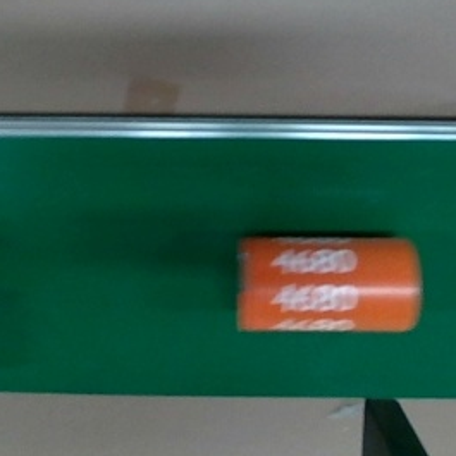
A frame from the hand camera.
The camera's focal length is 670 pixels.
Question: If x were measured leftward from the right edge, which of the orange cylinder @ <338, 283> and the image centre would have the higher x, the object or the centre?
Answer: the centre

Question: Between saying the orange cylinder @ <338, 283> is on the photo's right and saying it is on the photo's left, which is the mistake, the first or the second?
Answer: the second

